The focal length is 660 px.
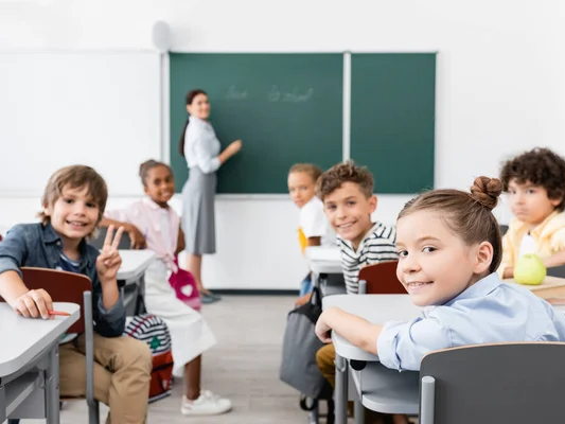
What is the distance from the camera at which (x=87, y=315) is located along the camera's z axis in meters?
1.95

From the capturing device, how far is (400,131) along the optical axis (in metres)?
5.55

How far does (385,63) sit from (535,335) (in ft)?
14.8

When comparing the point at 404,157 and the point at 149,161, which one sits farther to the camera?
the point at 404,157

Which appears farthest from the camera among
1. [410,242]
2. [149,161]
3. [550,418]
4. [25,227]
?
[149,161]

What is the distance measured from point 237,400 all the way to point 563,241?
1636mm

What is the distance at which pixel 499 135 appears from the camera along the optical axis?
5597mm

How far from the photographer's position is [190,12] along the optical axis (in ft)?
18.0

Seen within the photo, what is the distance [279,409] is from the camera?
304cm

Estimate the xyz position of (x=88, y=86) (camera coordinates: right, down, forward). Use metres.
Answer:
(-1.61, -1.04, 5.53)

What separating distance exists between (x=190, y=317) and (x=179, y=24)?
10.4ft

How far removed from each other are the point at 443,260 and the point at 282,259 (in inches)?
176

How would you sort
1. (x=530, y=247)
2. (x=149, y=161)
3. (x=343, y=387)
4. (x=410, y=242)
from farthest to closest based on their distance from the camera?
(x=149, y=161)
(x=530, y=247)
(x=343, y=387)
(x=410, y=242)

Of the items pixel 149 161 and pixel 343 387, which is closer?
pixel 343 387

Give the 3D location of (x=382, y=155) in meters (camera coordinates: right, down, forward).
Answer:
(0.84, -0.48, 5.58)

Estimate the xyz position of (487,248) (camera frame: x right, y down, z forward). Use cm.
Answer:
(40, 7, 130)

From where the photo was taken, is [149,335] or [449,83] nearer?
[149,335]

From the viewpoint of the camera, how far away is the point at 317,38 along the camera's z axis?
5531 millimetres

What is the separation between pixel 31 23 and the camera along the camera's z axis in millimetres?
5489

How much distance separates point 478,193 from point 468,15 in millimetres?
4649

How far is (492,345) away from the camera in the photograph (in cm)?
108

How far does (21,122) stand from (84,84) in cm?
61

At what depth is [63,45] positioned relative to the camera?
18.1 ft
